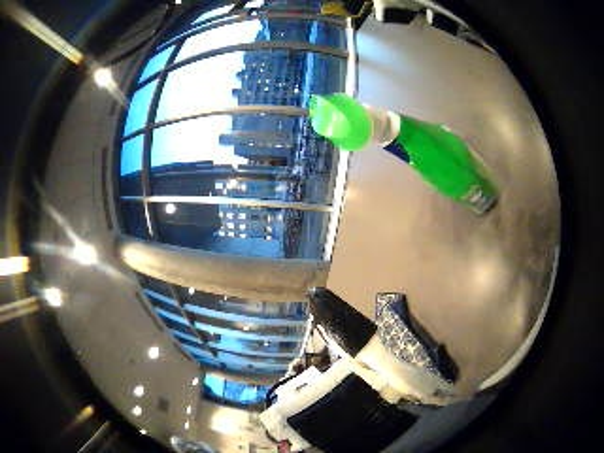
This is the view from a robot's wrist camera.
Query: How far does the spot at pixel (x=387, y=278) lie from the point of view of this shot? Use a full sentence.
Result: The spot at pixel (x=387, y=278) sits 34.3 centimeters from the camera.
Query: Tell me which of the spot at pixel (x=267, y=338) and the spot at pixel (x=423, y=187) sits nearer to the lens. Use a full sentence.
Result: In this photo, of the spot at pixel (x=267, y=338) and the spot at pixel (x=423, y=187), the one closer to the camera is the spot at pixel (x=423, y=187).
Query: How much more distant than the spot at pixel (x=365, y=206) is the spot at pixel (x=187, y=319)? Use a full sentence.
Result: The depth gap between the spot at pixel (x=365, y=206) and the farther spot at pixel (x=187, y=319) is 203.9 centimeters.
